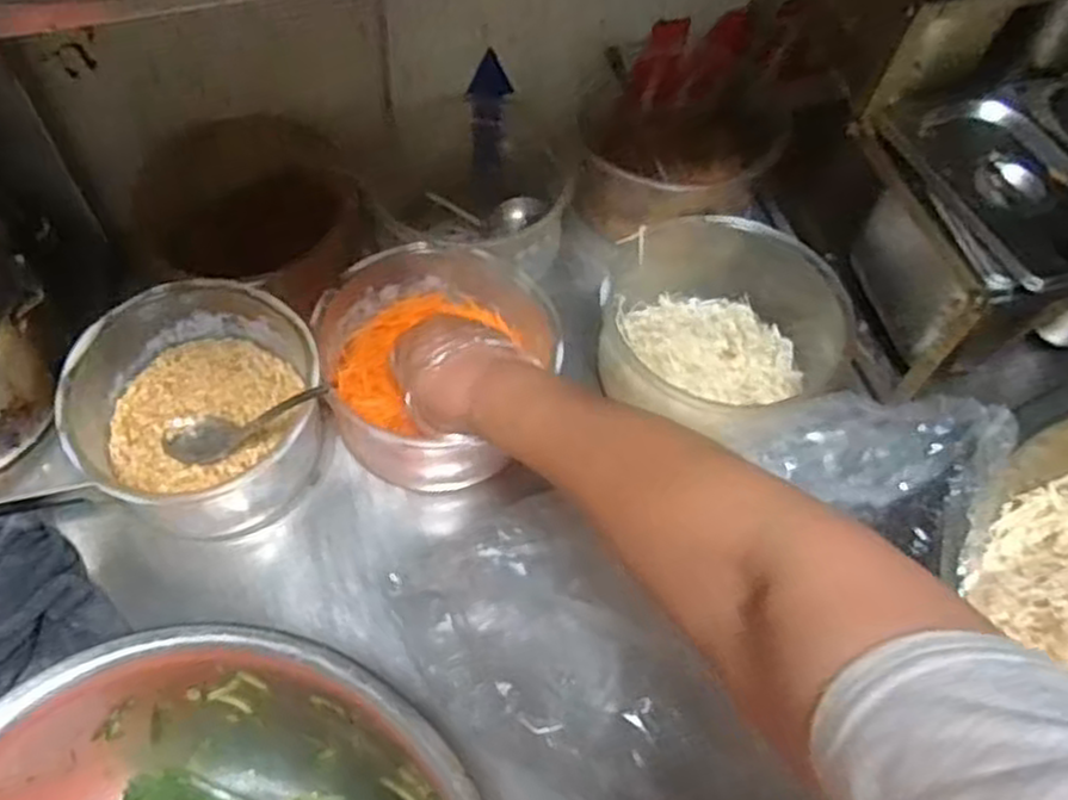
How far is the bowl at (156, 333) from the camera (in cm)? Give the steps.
Endpoints: (54, 418), (323, 420)
True span ≈ 19.4 cm
Span in pixels = sqrt((323 - 54)^2 + (420 - 418)^2) = 269 px
Focal length ≈ 890 px
Distance from the camera = focal length * true span / span in pixels = 890 * 19.4 / 269 = 64.2 cm
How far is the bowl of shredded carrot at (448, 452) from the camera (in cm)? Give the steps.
Endpoints: (316, 346), (562, 346)
True span ≈ 18.7 cm
Span in pixels = 562 - 316 = 246 px
Distance from the camera = focal length * true span / span in pixels = 890 * 18.7 / 246 = 67.7 cm
